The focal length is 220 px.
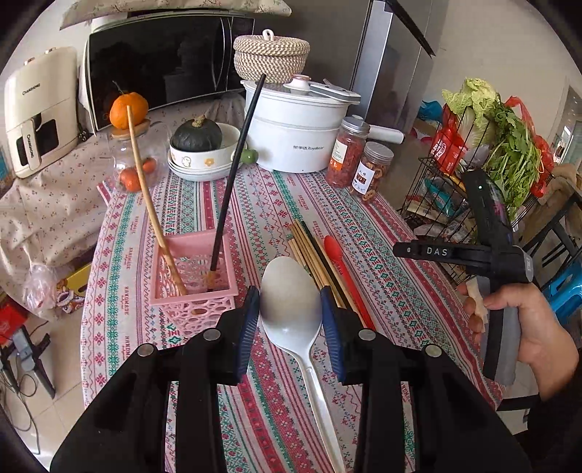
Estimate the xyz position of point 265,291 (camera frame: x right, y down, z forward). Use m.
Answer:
(-0.014, 0.029, 0.118)

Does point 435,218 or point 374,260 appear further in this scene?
point 435,218

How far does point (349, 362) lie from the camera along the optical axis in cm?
6.4

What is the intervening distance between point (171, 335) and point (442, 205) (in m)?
0.592

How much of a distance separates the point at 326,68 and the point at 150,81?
0.502 meters

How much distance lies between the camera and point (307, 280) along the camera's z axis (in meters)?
0.122

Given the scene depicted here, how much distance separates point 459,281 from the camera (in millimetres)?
461

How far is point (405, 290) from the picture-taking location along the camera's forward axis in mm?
311

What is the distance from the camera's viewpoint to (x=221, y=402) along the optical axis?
0.182 metres

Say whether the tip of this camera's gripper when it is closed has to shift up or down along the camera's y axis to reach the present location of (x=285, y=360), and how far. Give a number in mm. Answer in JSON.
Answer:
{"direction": "down", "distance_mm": 104}

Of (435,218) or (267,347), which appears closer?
(267,347)

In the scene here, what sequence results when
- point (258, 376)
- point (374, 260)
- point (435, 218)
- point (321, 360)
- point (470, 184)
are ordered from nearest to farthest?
point (470, 184)
point (258, 376)
point (321, 360)
point (374, 260)
point (435, 218)

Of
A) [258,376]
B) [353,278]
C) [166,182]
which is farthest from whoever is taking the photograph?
[166,182]

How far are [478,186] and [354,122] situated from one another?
0.287 metres

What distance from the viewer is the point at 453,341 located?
0.811 ft

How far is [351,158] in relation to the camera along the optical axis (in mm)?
413

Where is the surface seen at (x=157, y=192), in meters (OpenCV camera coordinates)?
(-0.258, -0.088, 0.374)

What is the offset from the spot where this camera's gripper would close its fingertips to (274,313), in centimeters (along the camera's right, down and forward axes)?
(-0.8, 0.5, -1.9)

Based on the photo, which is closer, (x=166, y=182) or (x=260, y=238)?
(x=260, y=238)

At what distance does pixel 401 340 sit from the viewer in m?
0.254

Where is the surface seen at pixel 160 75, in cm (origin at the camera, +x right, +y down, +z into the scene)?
(-30.5, -38.1, 35.6)

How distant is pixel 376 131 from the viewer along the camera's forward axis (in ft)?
1.661

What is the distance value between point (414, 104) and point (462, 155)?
791 mm

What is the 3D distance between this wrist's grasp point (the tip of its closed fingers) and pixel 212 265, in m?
0.128

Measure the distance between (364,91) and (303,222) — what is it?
452 mm

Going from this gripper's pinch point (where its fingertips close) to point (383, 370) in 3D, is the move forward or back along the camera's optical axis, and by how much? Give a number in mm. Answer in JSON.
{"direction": "back", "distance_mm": 74}

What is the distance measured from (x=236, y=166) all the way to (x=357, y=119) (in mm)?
333
